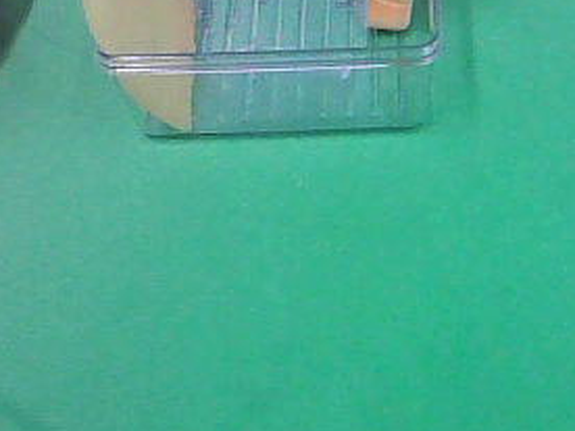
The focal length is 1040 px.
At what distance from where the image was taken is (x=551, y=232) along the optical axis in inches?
15.64

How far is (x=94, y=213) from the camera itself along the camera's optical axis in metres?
0.427

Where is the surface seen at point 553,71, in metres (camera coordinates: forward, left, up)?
(0.448, -0.115, 0.063)

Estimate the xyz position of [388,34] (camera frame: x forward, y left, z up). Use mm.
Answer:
(469, -45, 81)

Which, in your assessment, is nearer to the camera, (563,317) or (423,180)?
(563,317)

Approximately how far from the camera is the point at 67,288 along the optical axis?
407mm

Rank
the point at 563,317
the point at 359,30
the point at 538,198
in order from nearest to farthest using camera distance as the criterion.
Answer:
the point at 563,317, the point at 538,198, the point at 359,30

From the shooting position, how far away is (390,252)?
400mm

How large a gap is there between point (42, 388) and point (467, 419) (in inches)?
5.99

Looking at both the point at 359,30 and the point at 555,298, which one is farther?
the point at 359,30

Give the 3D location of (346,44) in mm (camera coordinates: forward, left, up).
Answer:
(469, -27, 76)

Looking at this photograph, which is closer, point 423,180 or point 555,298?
point 555,298

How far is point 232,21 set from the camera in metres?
0.485

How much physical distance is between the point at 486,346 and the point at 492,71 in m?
0.138

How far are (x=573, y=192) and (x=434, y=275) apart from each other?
0.069 metres

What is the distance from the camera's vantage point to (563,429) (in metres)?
0.348

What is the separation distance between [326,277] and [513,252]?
0.239 feet

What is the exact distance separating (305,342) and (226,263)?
0.048 metres

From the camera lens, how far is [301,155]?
1.425 ft

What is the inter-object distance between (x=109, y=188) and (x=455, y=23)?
17.1 cm

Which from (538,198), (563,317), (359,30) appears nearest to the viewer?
(563,317)

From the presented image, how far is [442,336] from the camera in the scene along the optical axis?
375 millimetres

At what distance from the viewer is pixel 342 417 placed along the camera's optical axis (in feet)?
1.181
